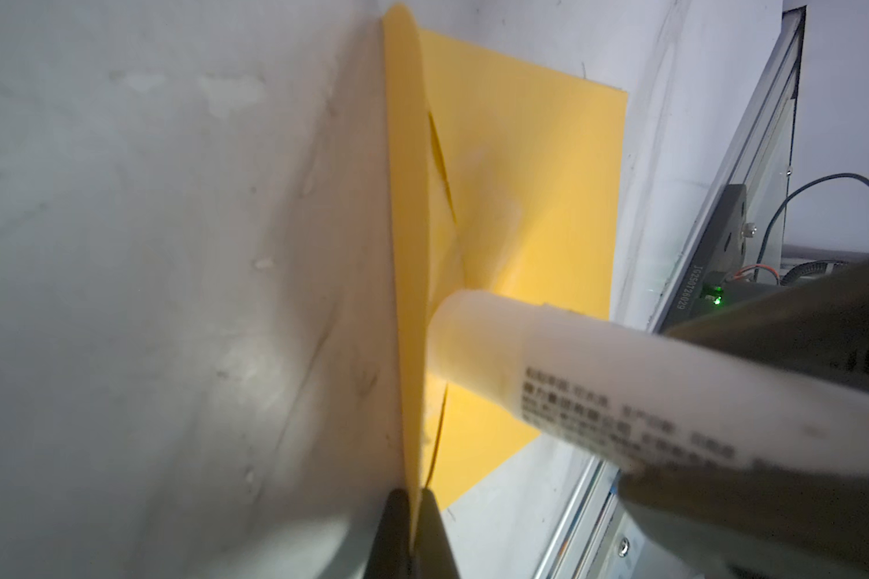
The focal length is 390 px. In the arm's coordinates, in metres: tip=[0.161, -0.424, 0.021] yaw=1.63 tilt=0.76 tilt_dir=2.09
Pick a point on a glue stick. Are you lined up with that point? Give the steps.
Glue stick: pixel (649, 399)
Where the gripper would land, going straight down: (400, 499)
Error right in the picture: about 0.012 m
Error up in the picture: about 0.038 m
Picture right, in the arm's axes = (cos(yaw), sin(yaw)) = (cos(1.63), sin(1.63)) = (-0.059, 0.998)
Picture up, in the arm's axes = (-sin(yaw), cos(yaw)) = (-0.998, -0.059)
Move = error right * picture right + error up * picture up = 0.012 * (-0.059, 0.998) + 0.038 * (-0.998, -0.059) = (-0.039, 0.010) m
New position = tip + move = (0.161, -0.424) + (-0.039, 0.010) = (0.122, -0.414) m
Length of the move = sqrt((-0.039)^2 + 0.010^2) = 0.040 m
Lined up (within 0.02 m)? 0.040 >= 0.02, so no
